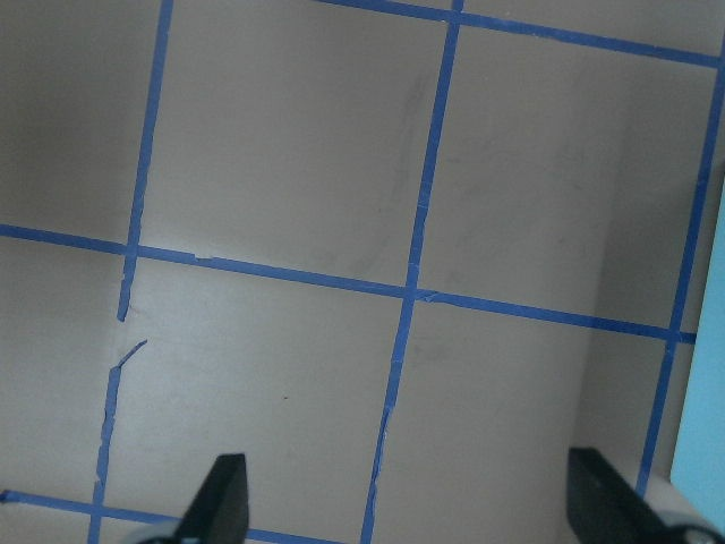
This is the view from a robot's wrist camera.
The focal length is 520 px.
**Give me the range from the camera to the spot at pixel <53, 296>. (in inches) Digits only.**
18.1

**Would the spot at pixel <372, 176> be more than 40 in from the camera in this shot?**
no

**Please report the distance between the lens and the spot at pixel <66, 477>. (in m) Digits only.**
0.473

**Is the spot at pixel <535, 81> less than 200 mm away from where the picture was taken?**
no

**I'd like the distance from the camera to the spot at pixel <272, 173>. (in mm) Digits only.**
452

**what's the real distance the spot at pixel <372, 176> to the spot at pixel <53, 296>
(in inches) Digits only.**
11.8

